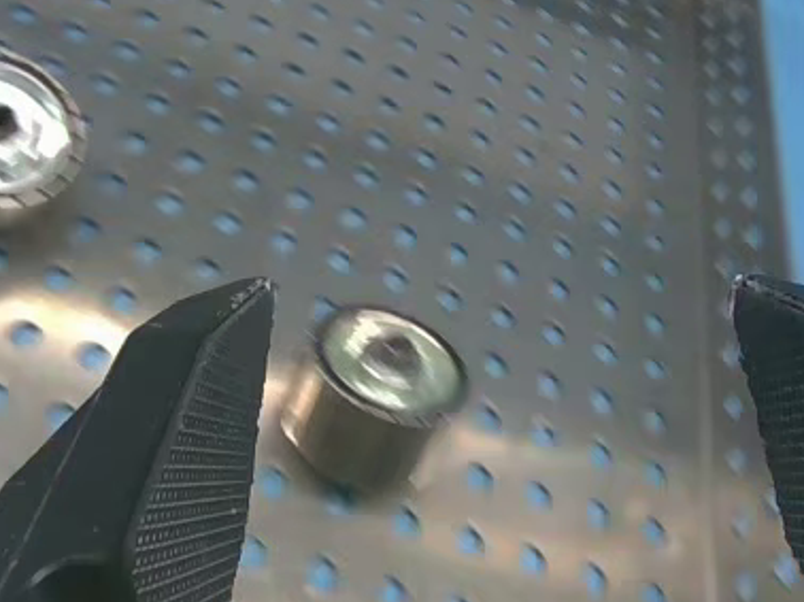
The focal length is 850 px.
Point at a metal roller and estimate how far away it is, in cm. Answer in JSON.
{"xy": [381, 379], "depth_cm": 18.7}
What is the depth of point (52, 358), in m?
0.193
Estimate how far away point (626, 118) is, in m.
0.317
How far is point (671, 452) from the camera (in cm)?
23.1
